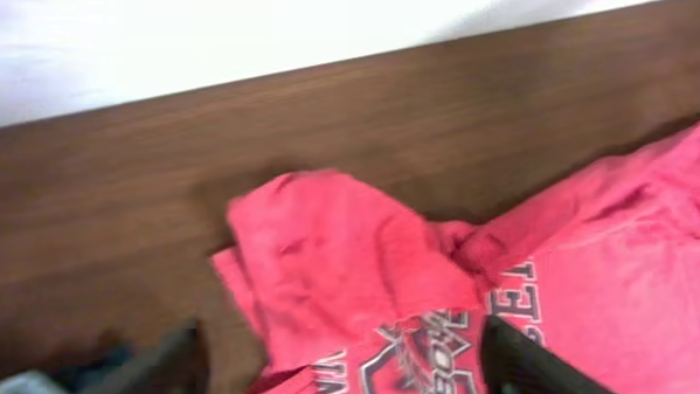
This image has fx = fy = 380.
Operator: Could you estimate how far pixel [577, 181] is from the camera (mm)? Tell me briefly.
Robot: The scene depth at pixel [577, 181] is 377 mm.
Operator: How far from the camera would you say pixel [434, 258] is (mm)? Tell me briefly.
Robot: The depth of pixel [434, 258] is 335 mm.
Operator: what is distance of pixel [644, 354] to the camera
[mm] Tell me briefly.
Robot: Pixel [644, 354] lies at roughly 341 mm from the camera.
Operator: Give me the depth of pixel [166, 163]. [mm] Tell me briefly.
Robot: The scene depth at pixel [166, 163] is 362 mm.
